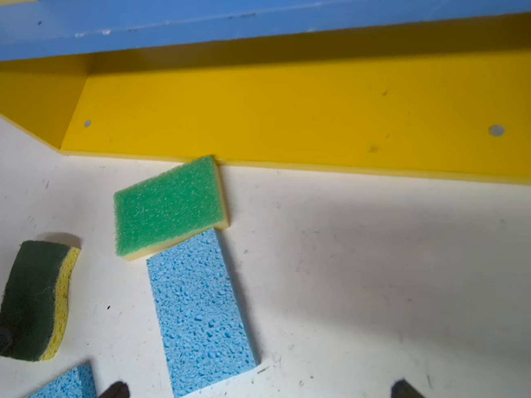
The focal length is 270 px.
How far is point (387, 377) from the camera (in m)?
0.20
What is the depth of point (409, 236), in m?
0.22
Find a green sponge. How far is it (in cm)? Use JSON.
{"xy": [169, 208], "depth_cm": 26.6}
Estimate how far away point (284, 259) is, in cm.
24.2
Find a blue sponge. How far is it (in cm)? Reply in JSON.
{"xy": [209, 353], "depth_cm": 22.5}
